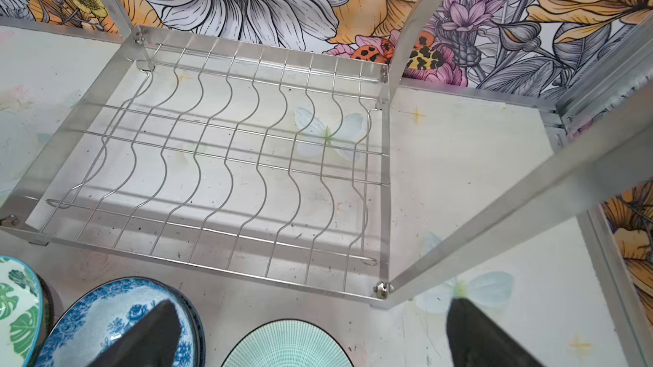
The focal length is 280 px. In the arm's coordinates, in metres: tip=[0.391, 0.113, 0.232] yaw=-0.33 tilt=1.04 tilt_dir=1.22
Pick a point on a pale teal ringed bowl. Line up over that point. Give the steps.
Pale teal ringed bowl: pixel (288, 357)
Going straight down, the gripper lands at: (301, 335)
Error right in the picture ~ -0.010 m
Error up in the picture ~ -0.014 m
Picture right, in the arm's axes = (cos(yaw), sin(yaw)) = (cos(-0.33), sin(-0.33)) = (0.946, -0.324)
Picture up, in the arm's axes = (-sin(yaw), cos(yaw)) = (0.324, 0.946)
Move = error right * picture right + error up * picture up = -0.010 * (0.946, -0.324) + (-0.014) * (0.324, 0.946) = (-0.014, -0.010) m
Goal = tip + move = (0.391, 0.113) + (-0.014, -0.010) = (0.377, 0.103) m
Length of the move = sqrt((-0.014)**2 + (-0.010)**2) = 0.017 m
Lined up before moving (within 0.02 m)? 0.017 < 0.02, so yes
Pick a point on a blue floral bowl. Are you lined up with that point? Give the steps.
Blue floral bowl: pixel (111, 308)
Going straight down, the gripper lands at: (301, 335)
Error right in the picture ~ -0.162 m
Error up in the picture ~ 0.019 m
Picture right, in the arm's axes = (cos(yaw), sin(yaw)) = (cos(-0.33), sin(-0.33)) = (0.946, -0.324)
Picture up, in the arm's axes = (-sin(yaw), cos(yaw)) = (0.324, 0.946)
Move = error right * picture right + error up * picture up = -0.162 * (0.946, -0.324) + 0.019 * (0.324, 0.946) = (-0.147, 0.070) m
Goal = tip + move = (0.391, 0.113) + (-0.147, 0.070) = (0.244, 0.183) m
Length of the move = sqrt((-0.147)**2 + 0.070**2) = 0.163 m
Lined up (within 0.02 m)? 0.163 >= 0.02, so no
